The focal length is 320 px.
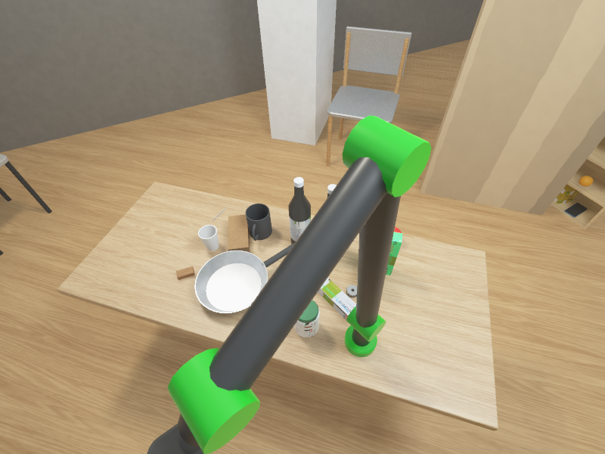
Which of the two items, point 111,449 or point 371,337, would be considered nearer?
point 371,337

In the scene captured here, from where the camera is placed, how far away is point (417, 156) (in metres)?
0.361

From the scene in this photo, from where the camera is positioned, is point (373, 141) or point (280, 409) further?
point (280, 409)

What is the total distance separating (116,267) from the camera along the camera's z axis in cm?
116.4

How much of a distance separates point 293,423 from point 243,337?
1.266 m

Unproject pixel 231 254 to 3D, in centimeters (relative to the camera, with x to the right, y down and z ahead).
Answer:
(-25.4, 9.8, 114.9)

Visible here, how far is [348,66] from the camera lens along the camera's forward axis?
2302mm

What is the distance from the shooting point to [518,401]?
4.677ft

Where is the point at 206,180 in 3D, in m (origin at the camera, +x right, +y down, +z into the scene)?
(-0.722, -0.351, 2.439)

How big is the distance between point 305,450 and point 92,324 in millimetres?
1243

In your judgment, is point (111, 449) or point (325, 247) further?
point (111, 449)

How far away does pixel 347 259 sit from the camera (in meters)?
1.167

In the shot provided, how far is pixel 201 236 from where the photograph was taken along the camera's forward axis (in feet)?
3.851

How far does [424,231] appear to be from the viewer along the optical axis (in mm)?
2070

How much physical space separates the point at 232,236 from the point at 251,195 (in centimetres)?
116.6

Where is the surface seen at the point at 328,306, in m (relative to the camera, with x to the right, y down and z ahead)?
(0.085, 0.257, 1.049)

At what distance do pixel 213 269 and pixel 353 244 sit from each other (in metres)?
0.516

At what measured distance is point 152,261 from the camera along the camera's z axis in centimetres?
117.9

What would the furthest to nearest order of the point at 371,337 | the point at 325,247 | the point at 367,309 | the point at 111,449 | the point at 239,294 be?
the point at 111,449
the point at 239,294
the point at 371,337
the point at 367,309
the point at 325,247

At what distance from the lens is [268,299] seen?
0.352 meters

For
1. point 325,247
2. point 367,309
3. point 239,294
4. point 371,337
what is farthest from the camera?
point 239,294

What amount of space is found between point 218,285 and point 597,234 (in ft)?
7.678

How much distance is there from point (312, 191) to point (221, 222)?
1143 mm
